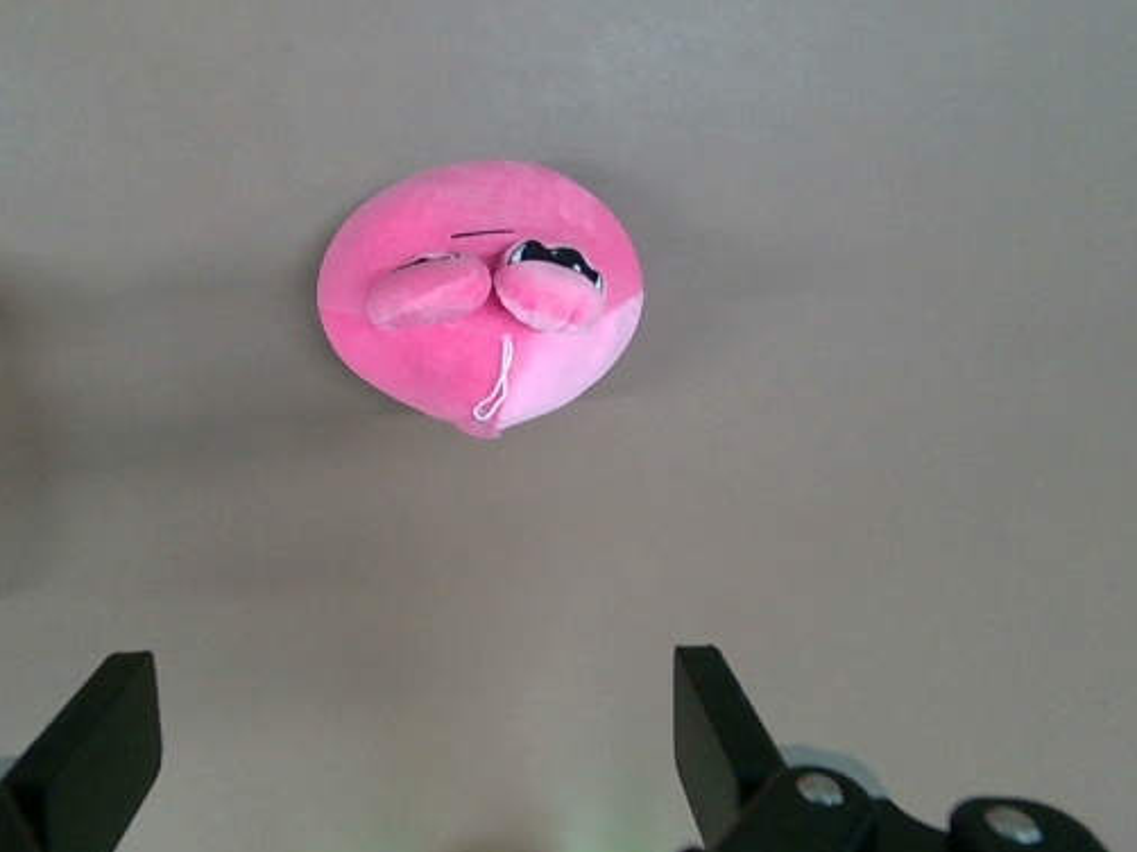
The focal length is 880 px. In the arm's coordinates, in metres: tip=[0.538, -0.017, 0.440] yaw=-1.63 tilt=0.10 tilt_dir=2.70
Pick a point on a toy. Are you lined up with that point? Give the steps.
Toy: at (481, 291)
Going straight down, the gripper lands at: (469, 342)
Offset right in the picture ≈ 0.007 m
Offset up in the picture ≈ 0.030 m
Picture right, in the arm's axes = (cos(yaw), sin(yaw)) = (cos(-1.63), sin(-1.63)) = (-0.059, -0.998)
Picture up, in the arm's axes = (-sin(yaw), cos(yaw)) = (0.998, -0.059)
Move = offset right * picture right + offset up * picture up = 0.007 * (-0.059, -0.998) + 0.030 * (0.998, -0.059) = (0.030, -0.009) m
New position = tip + move = (0.538, -0.017) + (0.030, -0.009) = (0.568, -0.026) m
Distance to move = sqrt(0.030^2 + (-0.009)^2) = 0.031 m
Lined up (within 0.02 m)? 0.031 >= 0.02, so no
